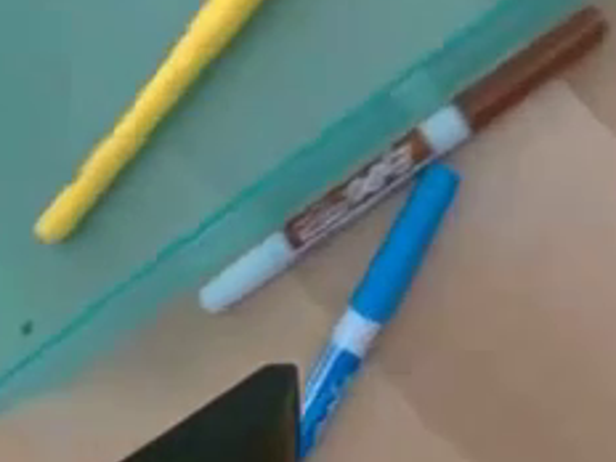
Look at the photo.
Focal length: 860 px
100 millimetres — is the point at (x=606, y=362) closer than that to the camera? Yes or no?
no
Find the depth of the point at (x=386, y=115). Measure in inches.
9.6
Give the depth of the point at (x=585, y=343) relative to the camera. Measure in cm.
22.9
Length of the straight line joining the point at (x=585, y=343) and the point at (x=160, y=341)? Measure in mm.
123
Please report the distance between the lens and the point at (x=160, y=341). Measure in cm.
25.9
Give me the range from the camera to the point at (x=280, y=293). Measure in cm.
25.1
